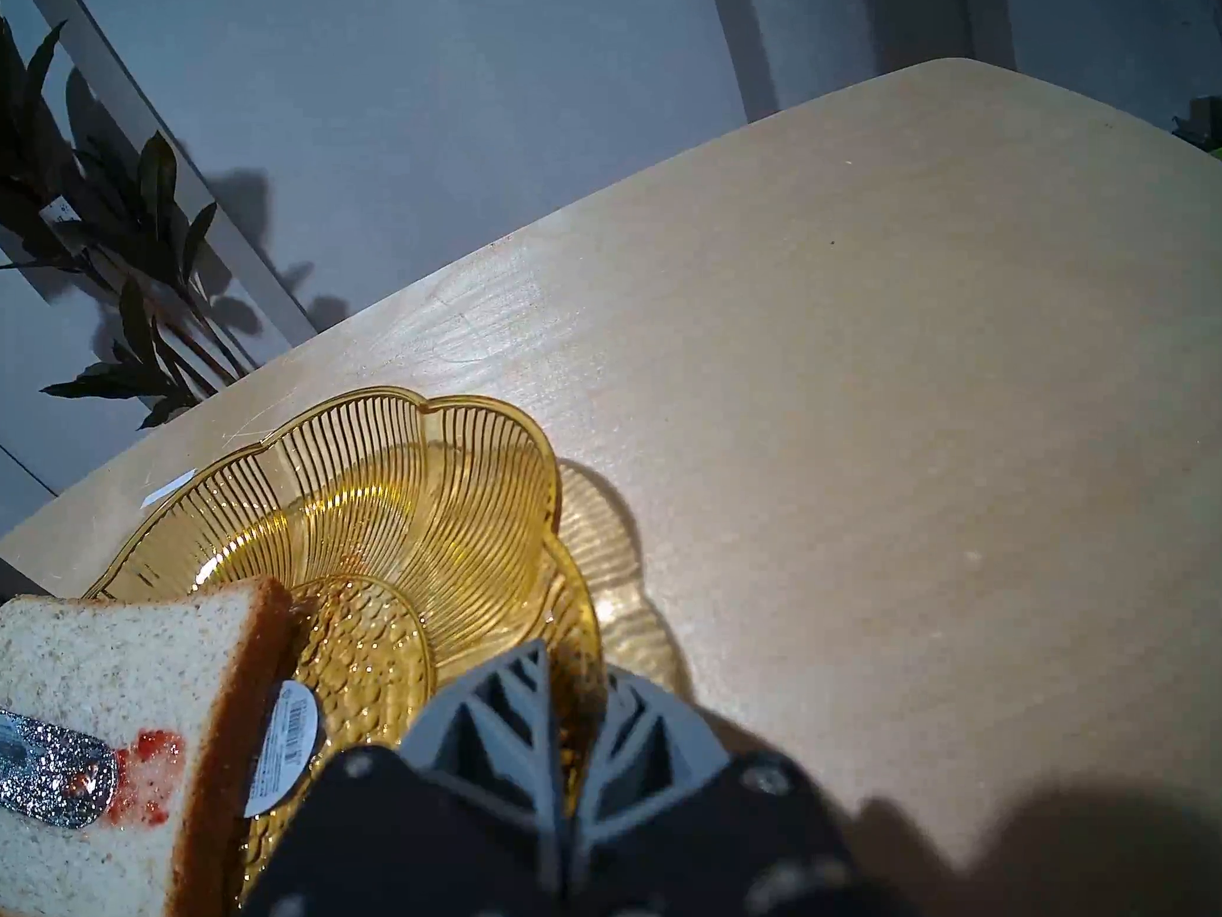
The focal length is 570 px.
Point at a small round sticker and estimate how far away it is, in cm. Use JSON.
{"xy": [295, 716], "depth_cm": 15.0}
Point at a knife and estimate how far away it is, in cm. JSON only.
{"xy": [49, 773], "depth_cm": 13.7}
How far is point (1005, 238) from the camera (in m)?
0.165
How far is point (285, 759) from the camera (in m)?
0.146
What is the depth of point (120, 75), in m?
1.096
